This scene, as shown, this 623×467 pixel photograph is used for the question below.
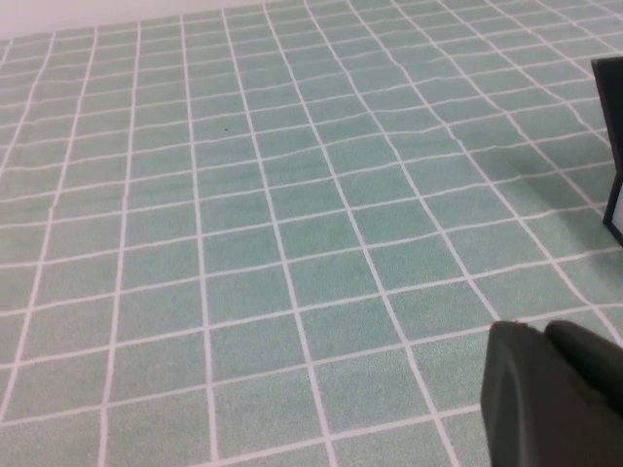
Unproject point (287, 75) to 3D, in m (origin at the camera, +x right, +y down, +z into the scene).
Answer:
(-0.018, -0.150, 0.530)

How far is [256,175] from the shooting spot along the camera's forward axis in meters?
0.405

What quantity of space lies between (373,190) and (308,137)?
86 mm

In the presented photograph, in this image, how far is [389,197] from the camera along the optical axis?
371mm

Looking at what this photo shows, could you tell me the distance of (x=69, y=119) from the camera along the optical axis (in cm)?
49.8

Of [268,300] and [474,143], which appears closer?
[268,300]

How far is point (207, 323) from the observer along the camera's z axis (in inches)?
11.78

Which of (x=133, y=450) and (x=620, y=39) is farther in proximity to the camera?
(x=620, y=39)

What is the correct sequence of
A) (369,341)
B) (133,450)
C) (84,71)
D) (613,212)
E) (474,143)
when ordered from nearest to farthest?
(133,450) → (369,341) → (613,212) → (474,143) → (84,71)

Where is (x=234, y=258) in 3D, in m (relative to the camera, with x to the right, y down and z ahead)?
(-0.043, 0.009, 0.338)

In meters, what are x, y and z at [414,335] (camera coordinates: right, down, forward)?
(0.051, 0.044, 0.281)

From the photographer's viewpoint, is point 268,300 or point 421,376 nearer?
point 421,376

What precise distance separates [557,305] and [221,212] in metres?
0.202

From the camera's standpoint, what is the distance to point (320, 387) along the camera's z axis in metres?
0.262

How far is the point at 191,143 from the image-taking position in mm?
448

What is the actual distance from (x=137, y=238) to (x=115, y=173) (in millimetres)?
85

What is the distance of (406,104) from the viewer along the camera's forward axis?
0.466 meters

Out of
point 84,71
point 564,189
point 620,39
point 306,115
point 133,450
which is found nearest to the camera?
point 133,450

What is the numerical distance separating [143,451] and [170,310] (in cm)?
8.2

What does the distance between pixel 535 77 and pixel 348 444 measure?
14.38 inches

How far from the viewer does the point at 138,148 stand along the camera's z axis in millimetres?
450

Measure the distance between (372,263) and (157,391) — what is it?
13.1cm

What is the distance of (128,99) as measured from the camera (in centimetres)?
52.0
